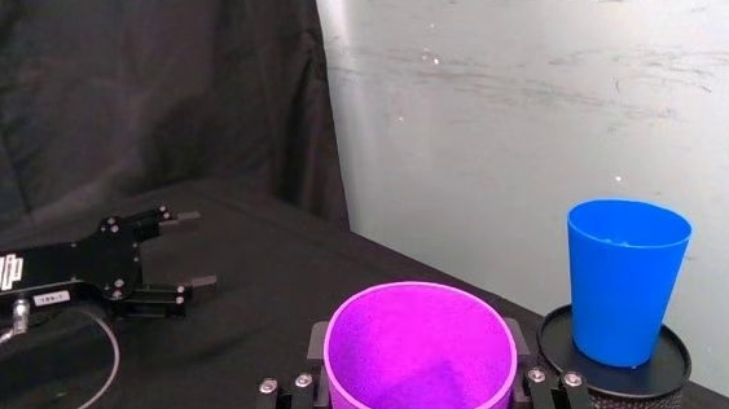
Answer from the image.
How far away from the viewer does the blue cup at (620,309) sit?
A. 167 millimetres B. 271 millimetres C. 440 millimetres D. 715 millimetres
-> B.
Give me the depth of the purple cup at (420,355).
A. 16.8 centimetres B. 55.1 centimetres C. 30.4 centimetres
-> A.
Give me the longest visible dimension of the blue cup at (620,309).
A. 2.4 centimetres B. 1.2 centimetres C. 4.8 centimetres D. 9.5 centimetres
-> D.
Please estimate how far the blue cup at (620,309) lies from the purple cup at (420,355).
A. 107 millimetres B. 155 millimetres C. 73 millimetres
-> B.
